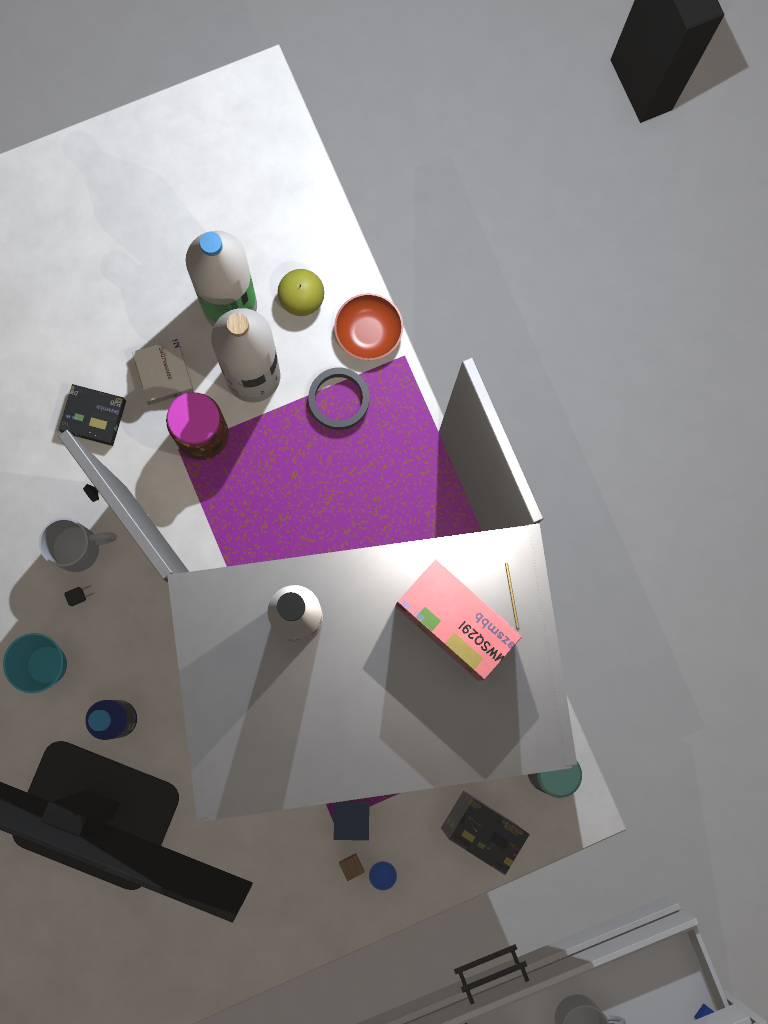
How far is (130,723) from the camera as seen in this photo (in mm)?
2077

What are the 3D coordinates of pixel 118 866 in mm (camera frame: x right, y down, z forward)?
(-334, 446, 1742)

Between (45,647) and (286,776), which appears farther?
(45,647)

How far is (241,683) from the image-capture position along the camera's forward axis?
5.533 feet

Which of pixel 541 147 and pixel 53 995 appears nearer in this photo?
pixel 53 995

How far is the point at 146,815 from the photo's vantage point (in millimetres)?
2111

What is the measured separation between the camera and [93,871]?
2098 mm

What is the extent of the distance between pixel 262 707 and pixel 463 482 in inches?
24.62

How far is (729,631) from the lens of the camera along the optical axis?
3.105m

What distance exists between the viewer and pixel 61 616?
215.9cm

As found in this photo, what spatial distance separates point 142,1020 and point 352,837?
420 millimetres

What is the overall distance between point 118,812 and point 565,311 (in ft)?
5.391

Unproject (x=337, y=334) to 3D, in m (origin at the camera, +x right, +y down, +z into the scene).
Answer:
(-0.074, -0.282, 2.202)

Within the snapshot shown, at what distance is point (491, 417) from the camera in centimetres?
173.9

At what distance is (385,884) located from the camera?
6.816 feet

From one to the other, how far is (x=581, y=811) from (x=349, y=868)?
1.208ft

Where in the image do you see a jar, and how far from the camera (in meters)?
(197, 425), 2.067 meters
